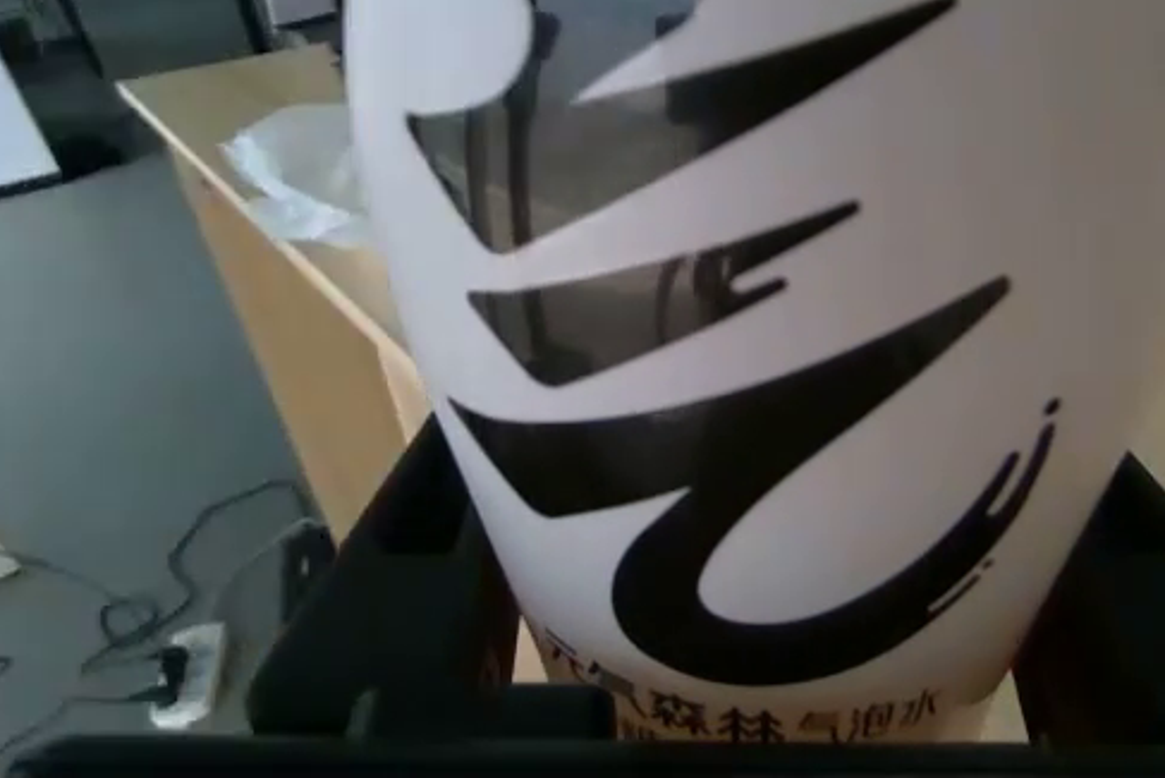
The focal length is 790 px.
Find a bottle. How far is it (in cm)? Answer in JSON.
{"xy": [814, 298], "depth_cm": 5.2}
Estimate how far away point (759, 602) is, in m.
0.067
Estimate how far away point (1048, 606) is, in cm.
8.2
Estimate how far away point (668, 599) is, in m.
0.068
